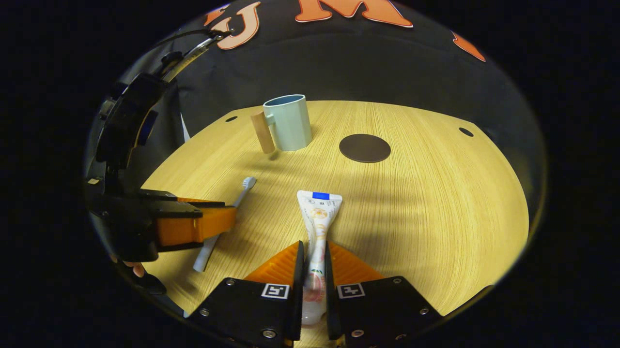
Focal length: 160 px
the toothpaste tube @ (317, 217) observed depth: 156 millimeters.
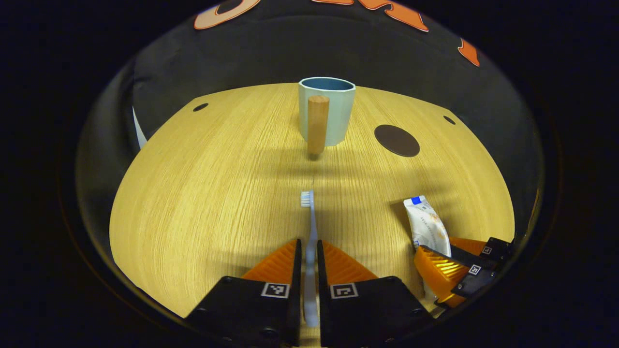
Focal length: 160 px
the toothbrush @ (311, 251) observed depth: 135 millimeters.
